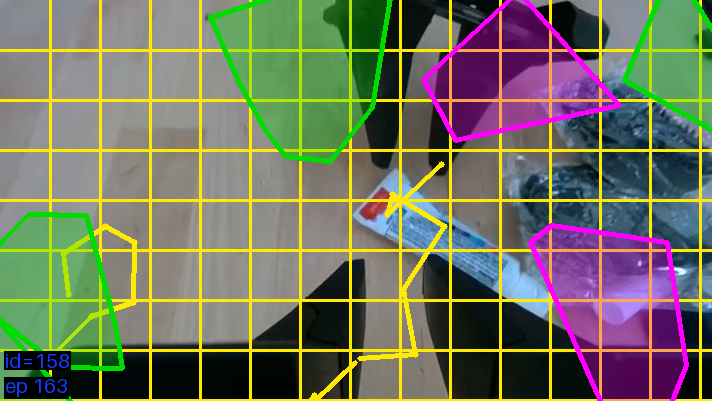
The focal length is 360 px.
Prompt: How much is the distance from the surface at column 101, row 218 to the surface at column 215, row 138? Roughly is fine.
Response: 71 mm

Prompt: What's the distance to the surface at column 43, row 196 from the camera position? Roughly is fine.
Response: 187 mm

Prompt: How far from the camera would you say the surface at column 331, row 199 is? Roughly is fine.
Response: 199 mm

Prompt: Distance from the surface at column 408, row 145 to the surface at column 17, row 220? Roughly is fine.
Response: 210 mm

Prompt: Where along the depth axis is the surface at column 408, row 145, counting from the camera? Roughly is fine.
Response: 217 mm

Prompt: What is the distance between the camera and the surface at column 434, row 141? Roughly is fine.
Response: 198 mm

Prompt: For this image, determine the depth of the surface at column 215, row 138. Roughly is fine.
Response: 208 mm

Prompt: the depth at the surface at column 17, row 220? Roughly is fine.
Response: 181 mm

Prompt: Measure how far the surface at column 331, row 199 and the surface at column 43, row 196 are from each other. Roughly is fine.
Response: 151 mm

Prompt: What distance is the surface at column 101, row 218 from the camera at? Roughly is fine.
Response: 184 mm

